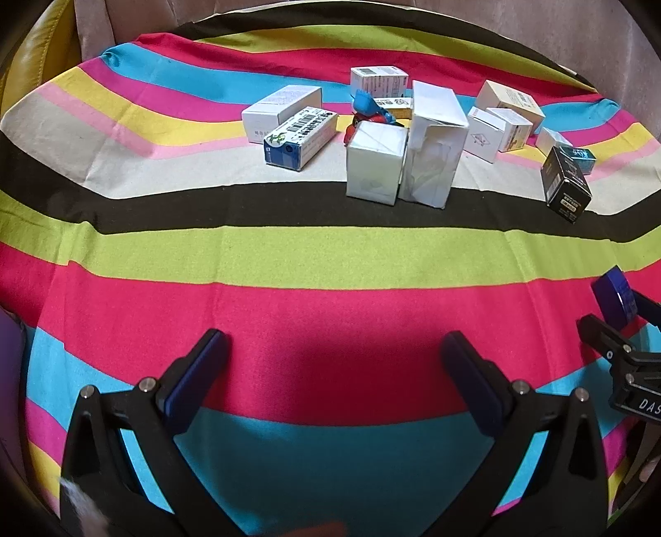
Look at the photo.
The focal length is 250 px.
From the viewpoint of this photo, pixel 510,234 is 15.3 centimeters away.
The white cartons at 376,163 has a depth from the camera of 14.2 centimeters.
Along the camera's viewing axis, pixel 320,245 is 14.5 centimeters out.
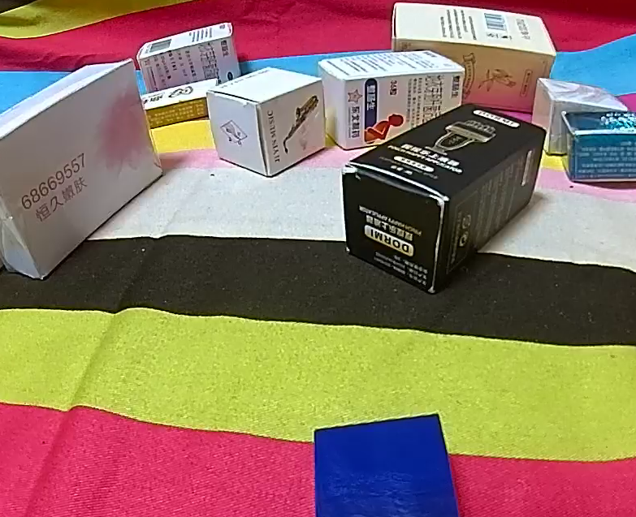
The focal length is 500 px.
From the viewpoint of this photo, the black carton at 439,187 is 15.0 centimeters away.
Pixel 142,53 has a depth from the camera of 33.7 centimeters.
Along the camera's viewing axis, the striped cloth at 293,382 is 14.2 centimeters out.
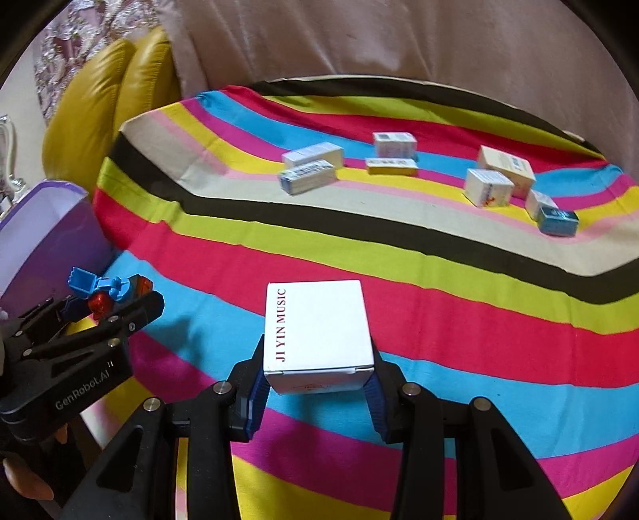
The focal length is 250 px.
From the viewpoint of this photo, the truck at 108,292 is 12.4 centimeters away.
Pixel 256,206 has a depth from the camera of 31.1 centimeters.
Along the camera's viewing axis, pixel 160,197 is 32.5 centimeters out.
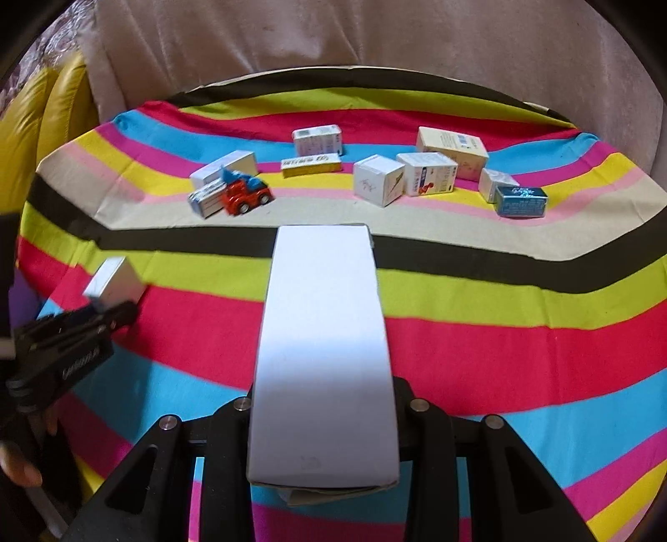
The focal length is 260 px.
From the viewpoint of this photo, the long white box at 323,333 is 7.6 centimeters away.
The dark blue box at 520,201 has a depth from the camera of 22.8 centimeters.
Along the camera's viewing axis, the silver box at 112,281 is 15.2 centimeters out.
